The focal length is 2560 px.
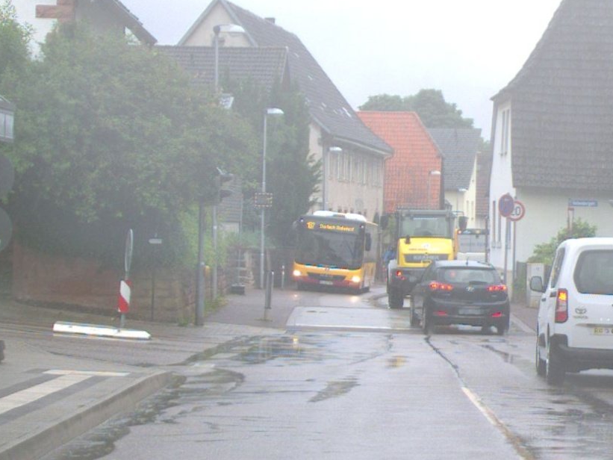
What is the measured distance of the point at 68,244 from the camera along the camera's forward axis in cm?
4748

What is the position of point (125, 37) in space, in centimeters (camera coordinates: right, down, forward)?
(-327, -345, 4653)

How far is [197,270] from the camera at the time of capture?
1880 inches

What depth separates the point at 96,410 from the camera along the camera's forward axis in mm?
21995

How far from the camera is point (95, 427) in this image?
846 inches

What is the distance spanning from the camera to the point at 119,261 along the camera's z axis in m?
47.6

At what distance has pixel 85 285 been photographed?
4766 cm

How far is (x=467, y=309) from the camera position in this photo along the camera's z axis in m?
50.6

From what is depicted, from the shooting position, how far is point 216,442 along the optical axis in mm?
20585

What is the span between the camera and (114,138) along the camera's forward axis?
45.5 m
